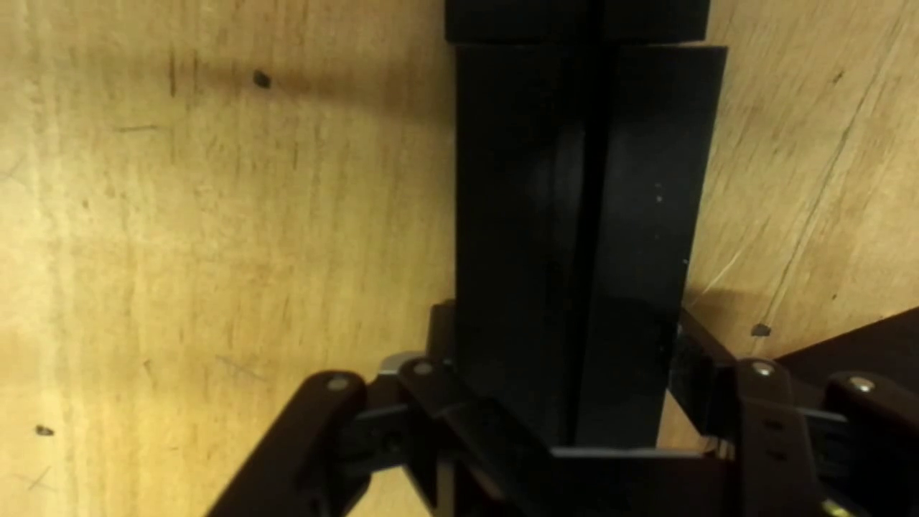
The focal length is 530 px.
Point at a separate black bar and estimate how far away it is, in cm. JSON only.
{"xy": [665, 87], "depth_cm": 12.2}
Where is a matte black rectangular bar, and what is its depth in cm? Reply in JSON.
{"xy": [521, 99], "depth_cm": 12.3}
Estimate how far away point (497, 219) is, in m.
0.14
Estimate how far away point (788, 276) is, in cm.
16.6
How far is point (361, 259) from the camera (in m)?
0.16
